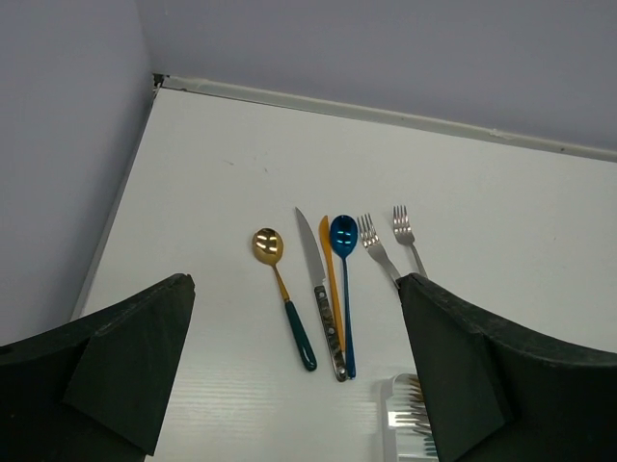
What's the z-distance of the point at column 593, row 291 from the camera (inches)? 21.7 inches
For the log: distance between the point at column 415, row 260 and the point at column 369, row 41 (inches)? 13.2 inches
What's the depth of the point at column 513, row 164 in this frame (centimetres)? 65.7 centimetres
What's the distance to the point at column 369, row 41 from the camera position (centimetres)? 56.8 centimetres
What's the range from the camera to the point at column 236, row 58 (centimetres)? 60.1 centimetres
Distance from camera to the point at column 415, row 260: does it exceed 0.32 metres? Yep
